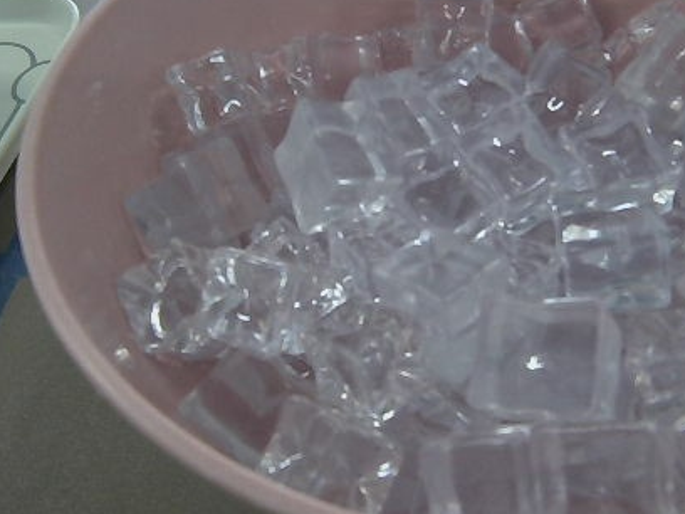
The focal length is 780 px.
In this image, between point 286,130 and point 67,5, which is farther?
point 67,5

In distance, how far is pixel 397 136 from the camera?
0.627 feet

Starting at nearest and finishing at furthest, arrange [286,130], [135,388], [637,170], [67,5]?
[135,388] → [637,170] → [286,130] → [67,5]

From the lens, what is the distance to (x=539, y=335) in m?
0.151

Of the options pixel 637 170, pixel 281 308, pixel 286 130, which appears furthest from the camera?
pixel 286 130

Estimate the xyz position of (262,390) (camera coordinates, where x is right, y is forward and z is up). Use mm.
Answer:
(-16, 158, -27)

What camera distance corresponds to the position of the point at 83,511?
21.3 centimetres

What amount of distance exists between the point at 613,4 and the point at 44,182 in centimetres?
16.7

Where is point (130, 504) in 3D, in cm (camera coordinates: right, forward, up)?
(-5.6, 21.2, -6.5)

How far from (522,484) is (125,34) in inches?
5.50

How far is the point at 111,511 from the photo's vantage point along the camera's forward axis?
21.2 centimetres

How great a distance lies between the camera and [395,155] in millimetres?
188

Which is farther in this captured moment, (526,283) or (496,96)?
(496,96)

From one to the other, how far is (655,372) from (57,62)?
0.464ft

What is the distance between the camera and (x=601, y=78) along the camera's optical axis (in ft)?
0.676

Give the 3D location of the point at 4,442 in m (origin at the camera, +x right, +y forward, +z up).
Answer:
(-0.096, 0.229, -0.052)

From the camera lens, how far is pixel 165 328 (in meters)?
0.163

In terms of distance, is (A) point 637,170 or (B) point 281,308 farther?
(A) point 637,170

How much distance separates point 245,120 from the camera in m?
0.204

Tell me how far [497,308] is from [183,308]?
2.55 inches

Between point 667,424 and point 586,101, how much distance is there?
9.9cm

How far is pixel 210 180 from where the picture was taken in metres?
0.189
